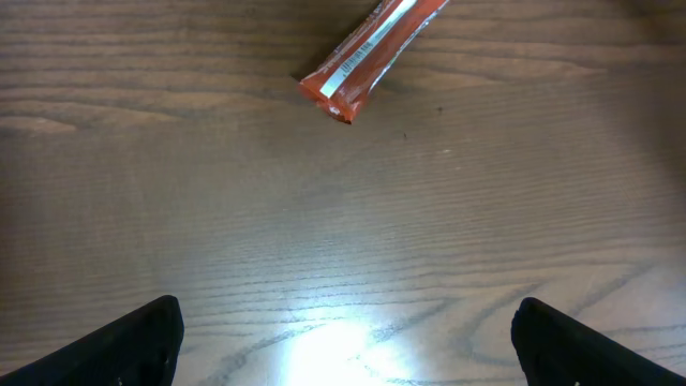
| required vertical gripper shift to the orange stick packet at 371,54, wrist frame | 5.1 centimeters up |
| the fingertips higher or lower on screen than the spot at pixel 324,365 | higher |
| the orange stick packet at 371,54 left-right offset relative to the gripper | 2.0 centimeters to the right |
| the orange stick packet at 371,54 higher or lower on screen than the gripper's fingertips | higher |
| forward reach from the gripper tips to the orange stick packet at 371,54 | 21.2 centimeters |
